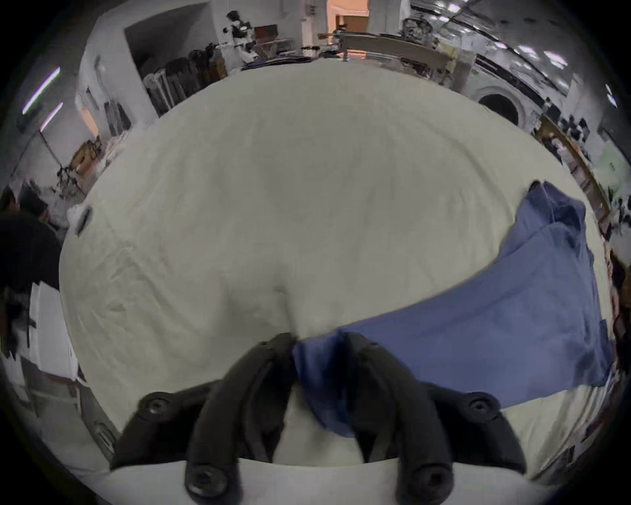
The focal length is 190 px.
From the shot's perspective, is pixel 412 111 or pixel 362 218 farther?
pixel 412 111

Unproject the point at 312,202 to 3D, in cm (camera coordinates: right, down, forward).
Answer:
(-0.3, -4.2, 15.3)

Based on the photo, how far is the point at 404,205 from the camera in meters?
0.149

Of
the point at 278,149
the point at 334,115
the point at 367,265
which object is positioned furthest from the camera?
the point at 334,115

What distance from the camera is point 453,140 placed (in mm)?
204

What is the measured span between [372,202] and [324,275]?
0.075 m

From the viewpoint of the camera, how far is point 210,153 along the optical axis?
19.5 cm

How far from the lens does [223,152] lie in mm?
192

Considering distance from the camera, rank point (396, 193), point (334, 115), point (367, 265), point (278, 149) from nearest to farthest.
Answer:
point (367, 265)
point (396, 193)
point (278, 149)
point (334, 115)

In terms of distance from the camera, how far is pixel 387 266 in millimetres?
129

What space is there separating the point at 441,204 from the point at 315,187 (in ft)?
0.396

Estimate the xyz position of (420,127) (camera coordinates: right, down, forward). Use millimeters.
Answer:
(158, -189, 213)

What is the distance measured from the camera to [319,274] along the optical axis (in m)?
0.130

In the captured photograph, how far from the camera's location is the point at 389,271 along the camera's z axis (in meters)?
0.128

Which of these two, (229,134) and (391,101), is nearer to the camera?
(229,134)

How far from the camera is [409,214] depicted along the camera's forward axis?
14.5 cm

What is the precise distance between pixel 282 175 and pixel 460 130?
337 mm

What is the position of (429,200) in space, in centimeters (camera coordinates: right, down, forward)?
(10.7, -4.9, 15.1)

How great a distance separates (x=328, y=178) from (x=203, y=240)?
12.5cm

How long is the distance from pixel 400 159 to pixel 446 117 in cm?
24.2

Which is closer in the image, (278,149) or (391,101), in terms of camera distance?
(278,149)

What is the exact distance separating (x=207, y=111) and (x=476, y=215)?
48.2 cm

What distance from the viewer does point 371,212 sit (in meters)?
0.147
